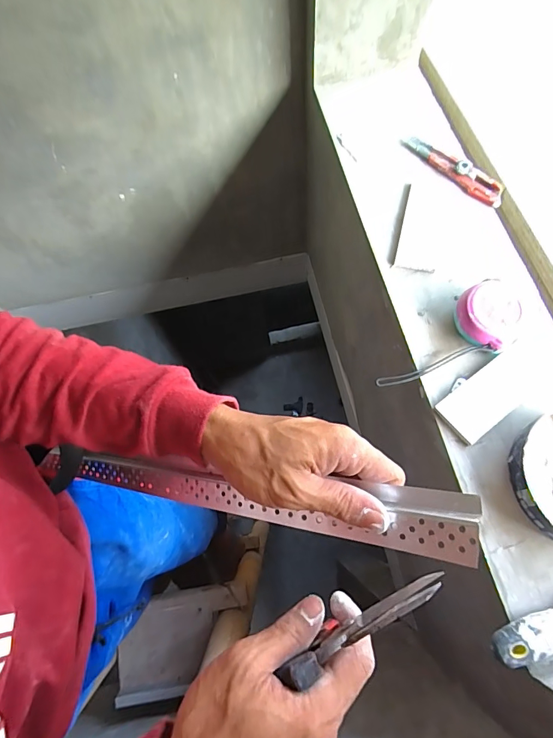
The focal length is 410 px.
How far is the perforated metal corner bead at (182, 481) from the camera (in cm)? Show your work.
Edge pixels: (87, 453), (480, 540)
Real span ≈ 31.4 cm
Span in the image = sqrt((480 - 87)^2 + (540 - 453)^2) = 403 px
Depth = focal length * real span / span in the image = 410 * 31.4 / 403 = 31.9 cm
